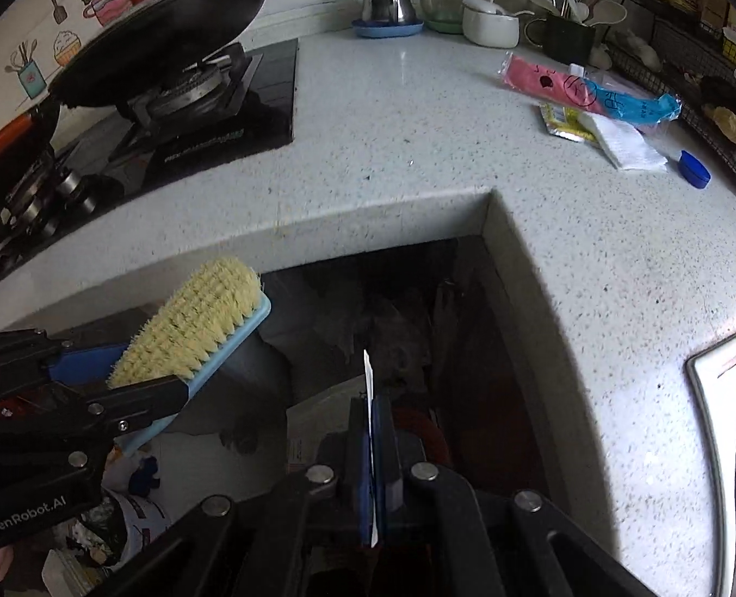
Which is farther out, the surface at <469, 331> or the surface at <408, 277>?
The surface at <408, 277>.
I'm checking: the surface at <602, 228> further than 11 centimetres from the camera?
Yes.
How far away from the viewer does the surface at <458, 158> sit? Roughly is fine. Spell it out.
Twenty-three centimetres.
